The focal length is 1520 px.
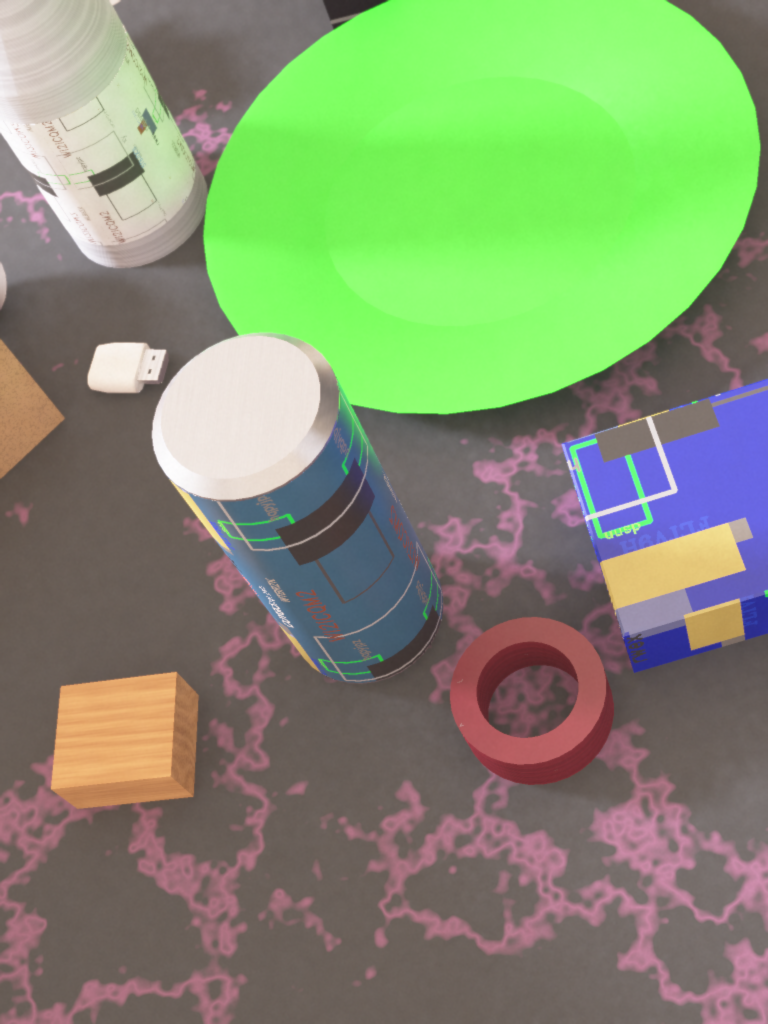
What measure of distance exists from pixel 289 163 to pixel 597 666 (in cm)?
26.2

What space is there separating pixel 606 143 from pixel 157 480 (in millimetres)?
216

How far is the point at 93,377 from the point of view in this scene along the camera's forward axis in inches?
23.25

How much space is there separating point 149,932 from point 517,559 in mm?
171

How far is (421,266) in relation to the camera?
1.906ft

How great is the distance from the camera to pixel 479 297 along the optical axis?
0.57 meters

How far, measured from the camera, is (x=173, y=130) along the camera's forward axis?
60.1 cm

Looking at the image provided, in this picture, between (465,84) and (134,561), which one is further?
(465,84)

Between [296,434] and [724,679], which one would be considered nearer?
[296,434]

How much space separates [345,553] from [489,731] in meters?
0.08

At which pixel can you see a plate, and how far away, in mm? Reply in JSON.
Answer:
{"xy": [483, 194], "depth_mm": 590}

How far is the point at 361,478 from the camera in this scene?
16.62 inches

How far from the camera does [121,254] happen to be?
0.62m

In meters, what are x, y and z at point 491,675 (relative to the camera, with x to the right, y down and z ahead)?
(0.034, 0.052, 0.485)

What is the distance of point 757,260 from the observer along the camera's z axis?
0.55 m

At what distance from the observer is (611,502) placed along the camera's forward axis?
482mm

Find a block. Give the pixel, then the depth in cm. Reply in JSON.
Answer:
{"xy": [126, 741], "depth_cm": 49.5}

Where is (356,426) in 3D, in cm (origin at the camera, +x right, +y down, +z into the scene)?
(-0.8, -2.4, 41.8)

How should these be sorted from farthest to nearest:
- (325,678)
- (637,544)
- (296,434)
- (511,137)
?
1. (511,137)
2. (325,678)
3. (637,544)
4. (296,434)
